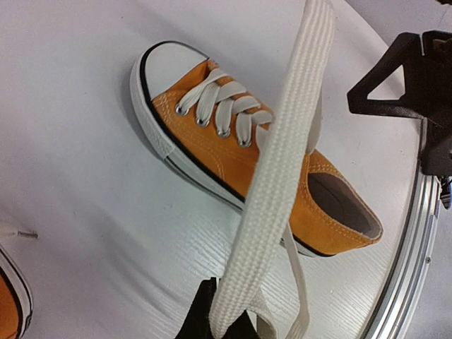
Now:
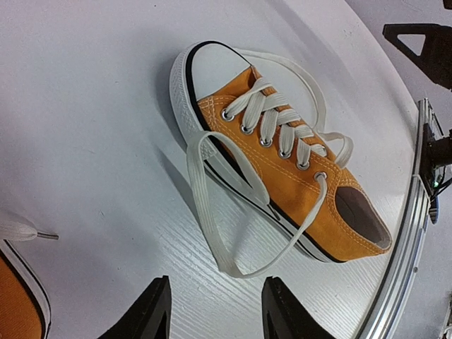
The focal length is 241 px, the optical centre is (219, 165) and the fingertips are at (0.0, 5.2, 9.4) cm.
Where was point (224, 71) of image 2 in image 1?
[178, 67]
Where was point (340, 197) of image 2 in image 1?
[322, 186]
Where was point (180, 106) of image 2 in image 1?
[138, 107]
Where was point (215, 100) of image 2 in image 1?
[168, 97]
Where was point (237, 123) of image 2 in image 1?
[192, 116]
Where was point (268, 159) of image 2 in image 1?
[228, 150]
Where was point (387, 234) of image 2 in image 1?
[376, 222]
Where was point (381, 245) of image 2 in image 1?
[370, 235]
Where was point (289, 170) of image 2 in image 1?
[251, 160]
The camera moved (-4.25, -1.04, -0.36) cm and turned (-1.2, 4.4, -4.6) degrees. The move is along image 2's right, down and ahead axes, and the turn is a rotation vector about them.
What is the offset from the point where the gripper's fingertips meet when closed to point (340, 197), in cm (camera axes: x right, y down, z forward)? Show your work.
Same point in image 1: (322, 186)
Lens distortion: too large to triangulate
Estimated depth ≈ 20.6 cm
Right of the camera ≈ 11.4 cm
Down from the camera ≈ 3.0 cm
From the fingertips = (right, down, depth) − fingertips = (11.4, 3.0, 20.6) − (0.0, 5.2, 9.4) = (11.4, -2.2, 11.2) cm
Is that point where the fingertips would close? no
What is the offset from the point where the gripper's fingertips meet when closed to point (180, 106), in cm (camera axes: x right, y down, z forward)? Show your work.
Same point in image 1: (138, 107)
Lens distortion: small
Without the rotation = (138, 107) rotated by (1.2, -4.4, 4.6) degrees = (122, 93)
Disparity in x = 122 − 180 = -58 px
Pixels from centre = 122 − 219 = -97 px
Depth = (focal length × move right − pixels from centre × move ahead) ÷ disparity = (241 × (-4.25) − (-97) × (-0.36)) ÷ (-58) = (-1024.25 − 34.92) ÷ (-58) = -1059.17 ÷ (-58) = 18.3 cm
Right of the camera ≈ -3.0 cm
Down from the camera ≈ -4.7 cm
From the fingertips = (right, down, depth) − fingertips = (-3.0, -4.7, 18.3) − (0.0, 5.2, 9.4) = (-3.0, -9.9, 8.9) cm
Is that point where the fingertips would close? no
